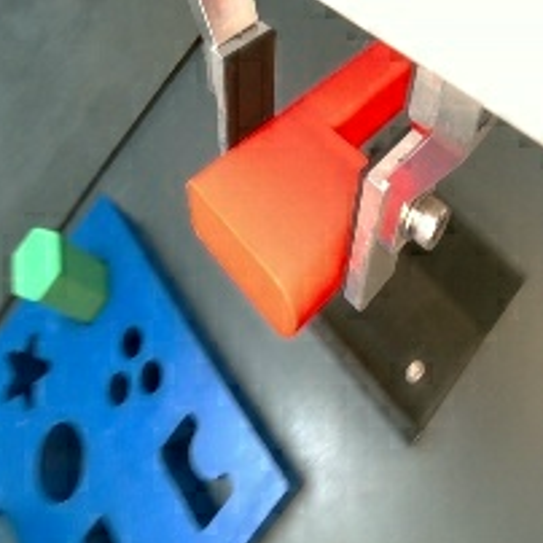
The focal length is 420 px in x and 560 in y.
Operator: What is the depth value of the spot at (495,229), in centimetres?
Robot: 30.1
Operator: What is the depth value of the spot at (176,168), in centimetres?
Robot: 39.3
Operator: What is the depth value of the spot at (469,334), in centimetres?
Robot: 28.4
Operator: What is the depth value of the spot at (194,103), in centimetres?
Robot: 40.4
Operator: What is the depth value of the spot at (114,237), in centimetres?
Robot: 33.2
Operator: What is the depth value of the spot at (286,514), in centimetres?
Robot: 29.5
